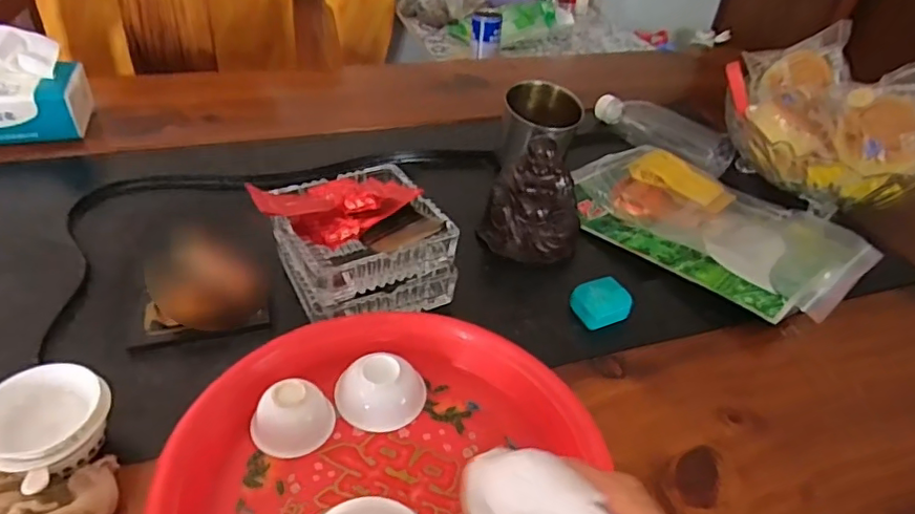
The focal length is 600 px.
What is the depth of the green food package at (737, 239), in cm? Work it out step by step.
Edges: (583, 166), (845, 297)
True size ≈ 28.7 cm
Apparent size = √((845 − 583)² + (297 − 166)²) = 293 px
Distance = focal length × true size ÷ apparent size = 600 × 28.7 ÷ 293 = 58.8 cm
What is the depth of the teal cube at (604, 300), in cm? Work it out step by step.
Edges: (573, 312), (629, 292)
True size ≈ 5.0 cm
Apparent size = √((629 − 573)² + (312 − 292)²) = 59 px
Distance = focal length × true size ÷ apparent size = 600 × 5.0 ÷ 59 = 50.8 cm
